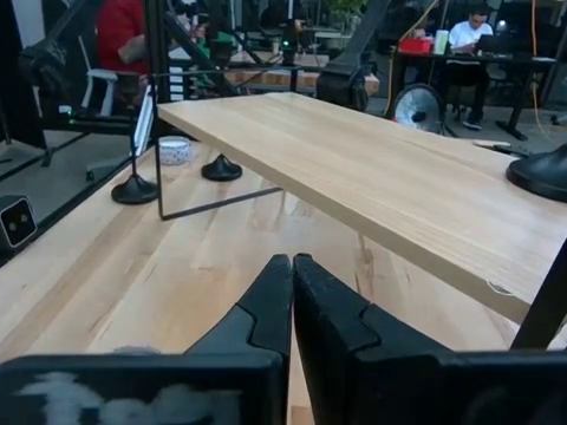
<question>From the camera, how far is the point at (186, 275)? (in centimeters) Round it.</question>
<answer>39cm</answer>
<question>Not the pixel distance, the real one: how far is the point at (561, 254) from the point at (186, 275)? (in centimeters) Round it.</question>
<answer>32cm</answer>
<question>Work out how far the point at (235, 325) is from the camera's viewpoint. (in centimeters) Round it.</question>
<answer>7cm</answer>
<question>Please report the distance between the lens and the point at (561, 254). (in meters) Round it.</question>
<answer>0.14m</answer>
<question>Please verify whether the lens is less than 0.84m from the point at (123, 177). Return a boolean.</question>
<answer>True</answer>
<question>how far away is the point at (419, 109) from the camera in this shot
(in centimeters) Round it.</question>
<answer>316cm</answer>
